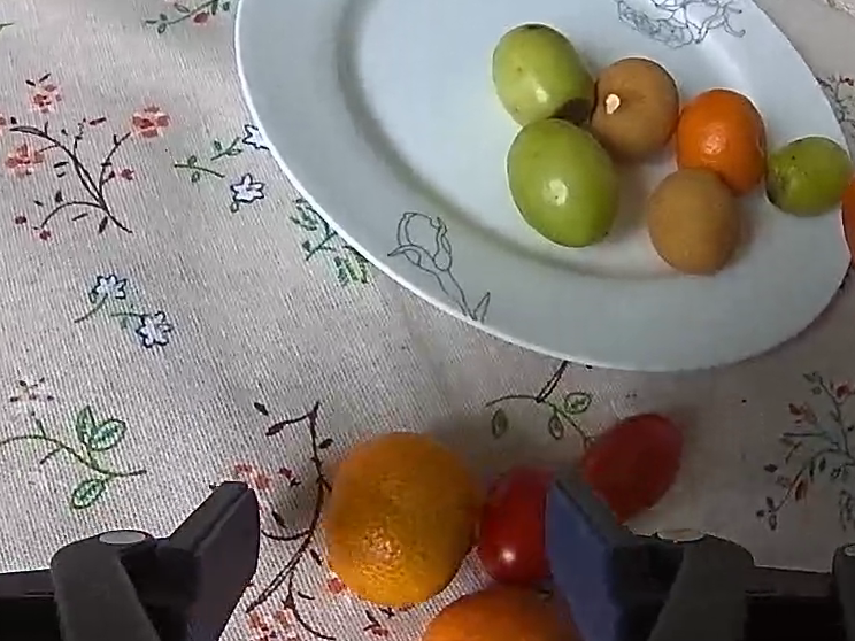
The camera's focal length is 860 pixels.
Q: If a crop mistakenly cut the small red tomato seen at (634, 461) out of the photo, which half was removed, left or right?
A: right
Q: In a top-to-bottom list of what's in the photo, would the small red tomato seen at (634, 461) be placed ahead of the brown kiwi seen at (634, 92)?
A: no
